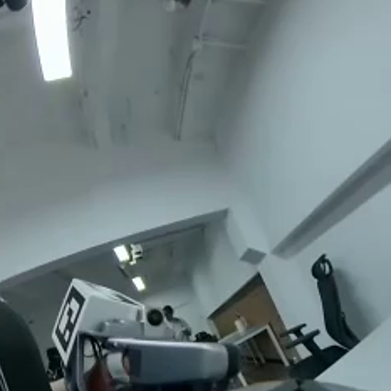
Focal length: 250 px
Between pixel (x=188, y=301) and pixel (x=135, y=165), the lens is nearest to pixel (x=135, y=165).
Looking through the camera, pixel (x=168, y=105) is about 2.73 metres away.
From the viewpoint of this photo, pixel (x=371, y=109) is 1.04 metres away.
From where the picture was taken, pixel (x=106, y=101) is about 2.37 metres away.
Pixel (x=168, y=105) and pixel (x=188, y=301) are 3.66 metres apart.
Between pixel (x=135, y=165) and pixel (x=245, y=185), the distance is 1.10 metres.
